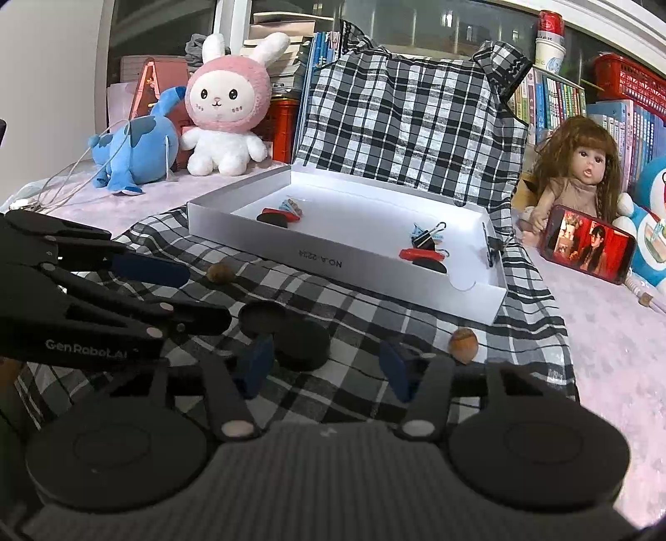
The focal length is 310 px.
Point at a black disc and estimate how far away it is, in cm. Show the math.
Position in the image: (260, 318)
Opposite edges: (238, 323), (286, 311)
Size in pixels = √((286 − 238)² + (323 − 311)²) = 49 px
Physical size ≈ 3.3 cm
Depth = focal length × physical size ÷ size in pixels = 310 × 3.3 ÷ 49 = 20.9 cm
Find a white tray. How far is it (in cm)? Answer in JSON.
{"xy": [354, 228], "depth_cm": 35.0}
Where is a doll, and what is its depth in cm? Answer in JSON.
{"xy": [577, 167], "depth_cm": 34.3}
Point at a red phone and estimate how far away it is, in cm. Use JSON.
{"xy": [577, 241], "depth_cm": 33.2}
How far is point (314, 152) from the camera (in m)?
0.535
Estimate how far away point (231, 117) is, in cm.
48.8
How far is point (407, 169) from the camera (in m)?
0.497
